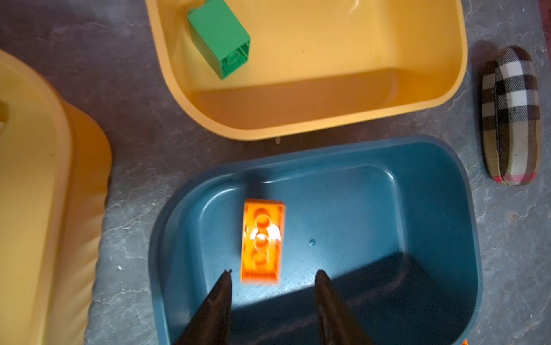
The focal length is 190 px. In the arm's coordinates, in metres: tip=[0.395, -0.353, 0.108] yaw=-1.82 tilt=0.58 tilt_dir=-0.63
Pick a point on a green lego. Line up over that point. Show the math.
Green lego: pixel (221, 37)
Spot straight below the gripper: (254, 242)
Offset right in the picture ≈ -0.028 m
Offset up in the picture ≈ 0.150 m
Picture right, in the arm's axes = (cos(yaw), sin(yaw)) = (cos(-1.82), sin(-1.82)) = (-0.247, -0.969)
Picture up, in the arm's axes = (-sin(yaw), cos(yaw)) = (0.969, -0.247)
Move = offset right × picture right + offset up × picture up = -0.028 × (-0.247, -0.969) + 0.150 × (0.969, -0.247) = (0.152, -0.010) m
New position = tip + move = (0.395, -0.353) + (0.152, -0.010) = (0.547, -0.363) m
Length of the move = √(0.152² + (-0.010)²) = 0.152 m
Lined up before moving (within 0.02 m)? 0.152 ≥ 0.02, so no
